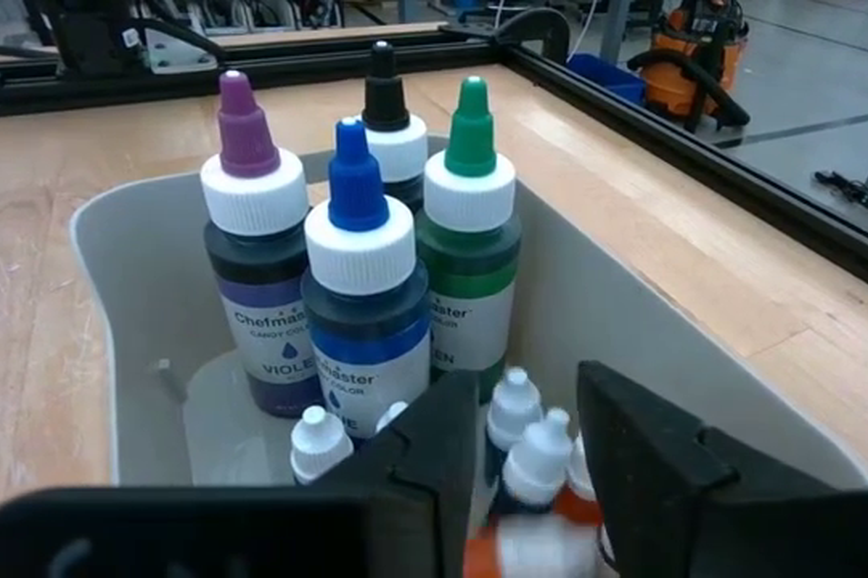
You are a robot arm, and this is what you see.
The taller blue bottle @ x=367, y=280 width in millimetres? My estimate is 33 mm.
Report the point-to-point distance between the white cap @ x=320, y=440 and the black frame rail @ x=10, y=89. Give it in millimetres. It's about 430 mm.
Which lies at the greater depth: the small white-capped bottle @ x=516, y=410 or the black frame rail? The black frame rail, it's more distant.
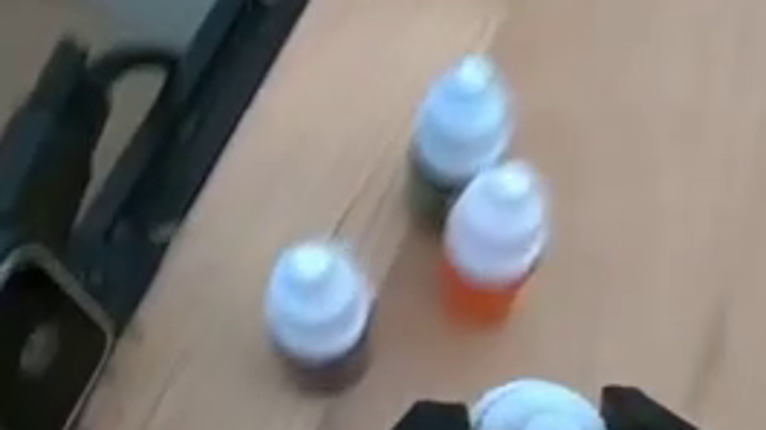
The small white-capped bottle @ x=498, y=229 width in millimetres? My estimate is 18 mm.
